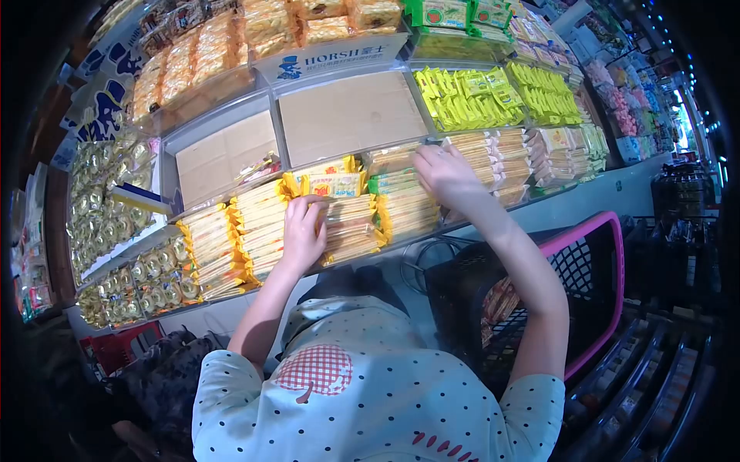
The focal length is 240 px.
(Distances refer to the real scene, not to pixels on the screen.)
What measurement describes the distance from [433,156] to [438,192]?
53 millimetres

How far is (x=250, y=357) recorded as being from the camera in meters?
0.315

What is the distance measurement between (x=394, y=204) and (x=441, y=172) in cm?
20.4

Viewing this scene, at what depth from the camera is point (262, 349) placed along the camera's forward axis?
333 mm

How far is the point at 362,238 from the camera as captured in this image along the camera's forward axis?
49.5 cm

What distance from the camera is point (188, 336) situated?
1211 mm

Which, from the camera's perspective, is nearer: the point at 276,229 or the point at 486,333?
the point at 276,229

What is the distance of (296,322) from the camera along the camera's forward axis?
424mm

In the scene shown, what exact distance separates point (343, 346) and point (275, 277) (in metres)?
0.184

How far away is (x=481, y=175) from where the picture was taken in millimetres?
485

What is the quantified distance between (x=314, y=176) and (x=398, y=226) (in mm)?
203

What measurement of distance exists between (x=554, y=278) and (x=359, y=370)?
0.282 meters

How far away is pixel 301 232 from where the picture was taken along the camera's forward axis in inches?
13.60

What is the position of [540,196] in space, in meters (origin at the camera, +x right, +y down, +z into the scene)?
(0.482, -0.129, 0.568)

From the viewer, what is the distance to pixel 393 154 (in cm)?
43.9

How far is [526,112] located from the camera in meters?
0.476

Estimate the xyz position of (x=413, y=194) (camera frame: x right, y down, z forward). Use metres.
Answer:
(0.082, -0.100, 0.512)

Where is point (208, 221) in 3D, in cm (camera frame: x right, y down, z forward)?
(-35.5, -4.0, 41.4)

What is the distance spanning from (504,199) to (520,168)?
9.8 cm
